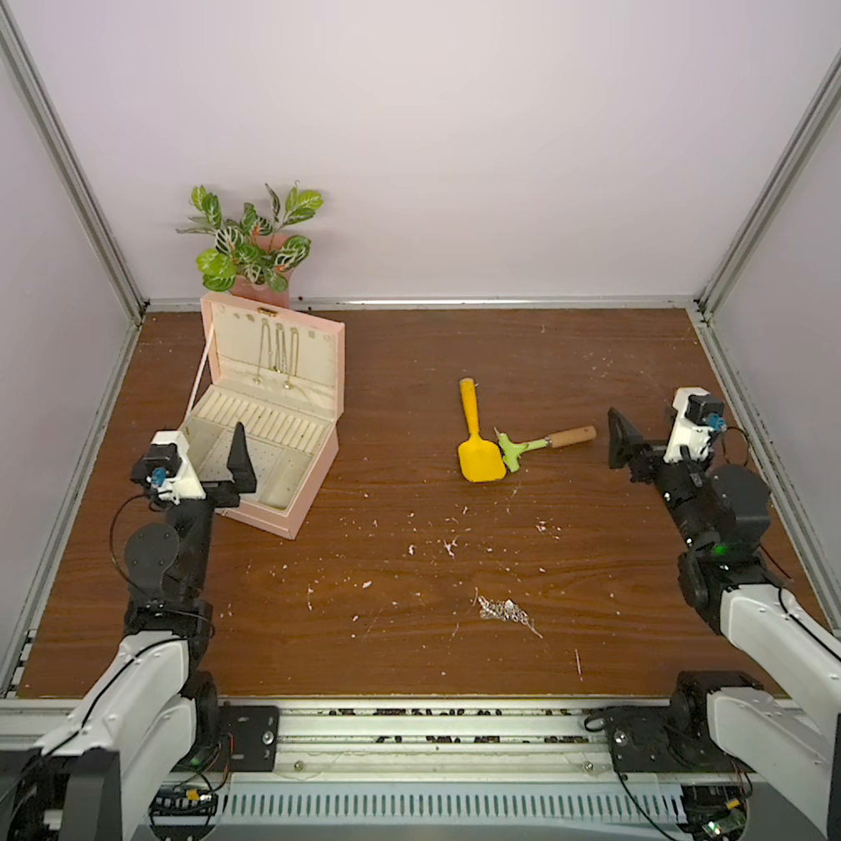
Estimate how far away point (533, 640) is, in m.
0.827
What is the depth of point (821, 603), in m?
0.870
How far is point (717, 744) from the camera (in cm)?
62.8
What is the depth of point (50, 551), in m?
0.966
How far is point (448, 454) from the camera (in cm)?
101.2
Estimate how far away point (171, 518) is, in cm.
70.5
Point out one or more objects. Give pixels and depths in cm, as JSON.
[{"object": "silver pearl jewelry chain", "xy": [507, 608], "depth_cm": 85.2}, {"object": "potted plant pink vase", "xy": [251, 256], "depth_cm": 90.6}, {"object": "green rake wooden handle", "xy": [512, 451], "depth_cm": 101.5}, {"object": "yellow toy shovel", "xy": [480, 458], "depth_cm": 99.8}]
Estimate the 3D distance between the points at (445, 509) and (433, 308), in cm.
45.5
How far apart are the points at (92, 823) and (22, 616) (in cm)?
60.4
